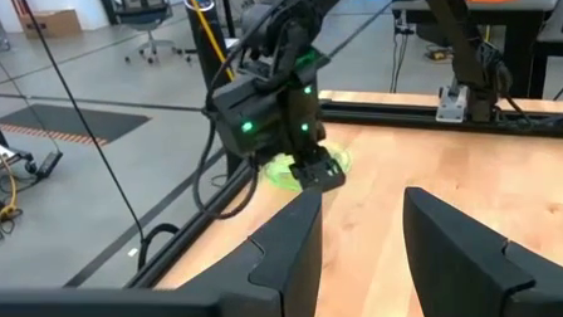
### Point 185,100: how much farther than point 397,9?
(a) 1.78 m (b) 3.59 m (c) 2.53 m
c

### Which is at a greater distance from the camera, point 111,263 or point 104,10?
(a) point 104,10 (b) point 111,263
a

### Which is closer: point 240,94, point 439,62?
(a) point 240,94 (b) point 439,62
a

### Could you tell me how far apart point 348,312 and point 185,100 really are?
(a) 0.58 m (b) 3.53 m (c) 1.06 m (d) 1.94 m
b

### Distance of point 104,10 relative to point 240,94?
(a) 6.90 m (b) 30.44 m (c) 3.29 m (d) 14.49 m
a

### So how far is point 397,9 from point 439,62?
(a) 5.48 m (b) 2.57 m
b

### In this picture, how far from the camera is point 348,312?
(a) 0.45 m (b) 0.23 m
a

